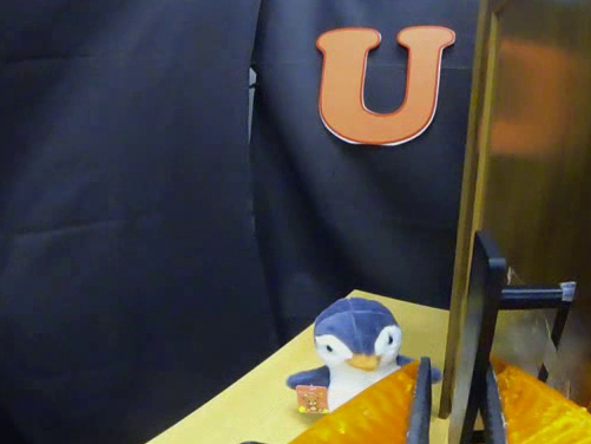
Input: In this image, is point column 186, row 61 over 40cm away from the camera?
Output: yes
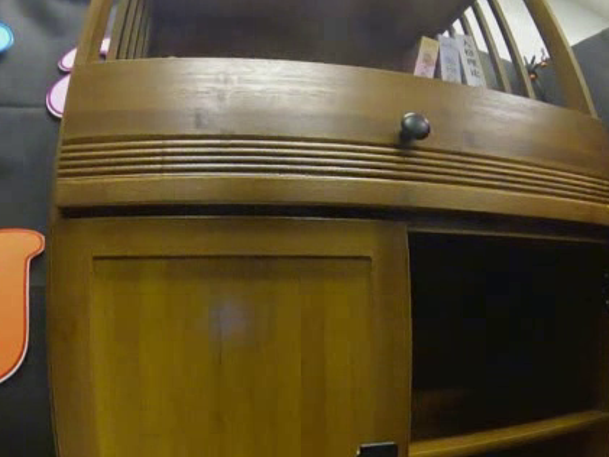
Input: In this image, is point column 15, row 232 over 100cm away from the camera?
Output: no
